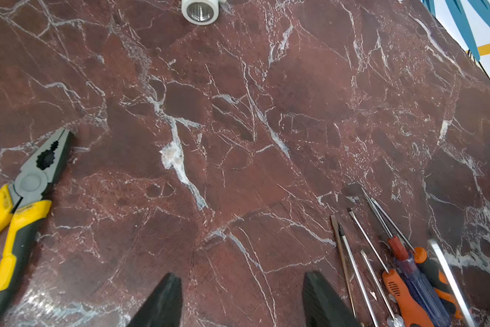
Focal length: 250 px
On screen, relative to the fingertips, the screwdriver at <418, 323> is lower.
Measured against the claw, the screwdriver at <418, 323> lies right.
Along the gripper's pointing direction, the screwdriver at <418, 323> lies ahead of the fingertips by 0.082 metres.
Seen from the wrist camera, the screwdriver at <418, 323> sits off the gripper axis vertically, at 0.177 metres down.
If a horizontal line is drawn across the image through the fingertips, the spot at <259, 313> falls below it.
